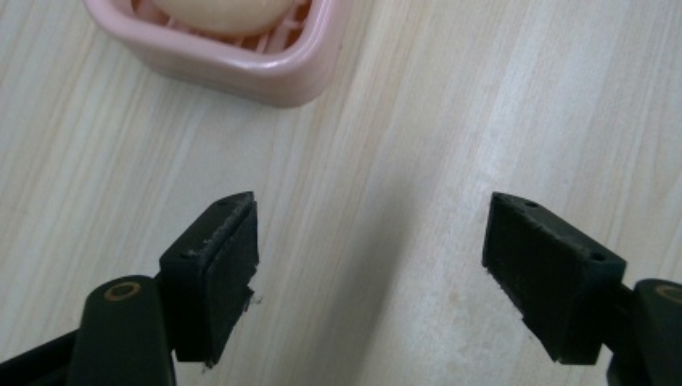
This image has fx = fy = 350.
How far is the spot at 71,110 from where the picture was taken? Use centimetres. 14.5 centimetres
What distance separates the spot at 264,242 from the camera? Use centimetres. 14.4 centimetres
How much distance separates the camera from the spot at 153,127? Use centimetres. 14.5 centimetres
